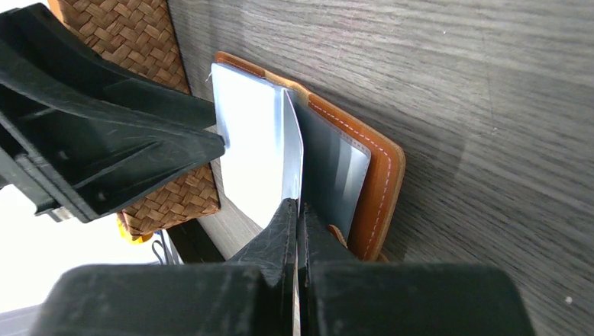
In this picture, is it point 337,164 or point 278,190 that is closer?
point 337,164

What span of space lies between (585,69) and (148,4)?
300 mm

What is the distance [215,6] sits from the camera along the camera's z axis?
8.17 inches

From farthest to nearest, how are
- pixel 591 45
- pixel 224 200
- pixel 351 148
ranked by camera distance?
pixel 224 200
pixel 351 148
pixel 591 45

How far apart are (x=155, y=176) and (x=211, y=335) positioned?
0.595 ft

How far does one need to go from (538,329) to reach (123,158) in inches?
7.55

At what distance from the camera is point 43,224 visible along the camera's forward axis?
2.342 feet

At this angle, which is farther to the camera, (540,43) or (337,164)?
(337,164)

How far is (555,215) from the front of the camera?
0.078 metres

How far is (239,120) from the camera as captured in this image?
0.193m

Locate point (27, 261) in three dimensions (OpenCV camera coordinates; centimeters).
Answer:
(-58.8, 20.5, 72.8)

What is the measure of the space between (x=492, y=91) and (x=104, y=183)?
193 mm

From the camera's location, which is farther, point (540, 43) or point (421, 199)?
point (421, 199)

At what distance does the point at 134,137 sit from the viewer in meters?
0.180

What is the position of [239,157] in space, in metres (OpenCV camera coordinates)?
(-0.036, -0.007, 0.207)

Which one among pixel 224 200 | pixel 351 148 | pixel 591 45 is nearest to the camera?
pixel 591 45

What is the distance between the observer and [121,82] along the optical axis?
205 millimetres

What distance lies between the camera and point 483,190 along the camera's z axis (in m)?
0.092

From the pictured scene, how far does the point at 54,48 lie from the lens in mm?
190

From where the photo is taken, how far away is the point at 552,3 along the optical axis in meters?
0.069

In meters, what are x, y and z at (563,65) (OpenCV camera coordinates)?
(0.058, -0.022, 0.070)

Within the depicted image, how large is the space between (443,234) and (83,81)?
8.39 inches

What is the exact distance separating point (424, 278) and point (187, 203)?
10.99 inches
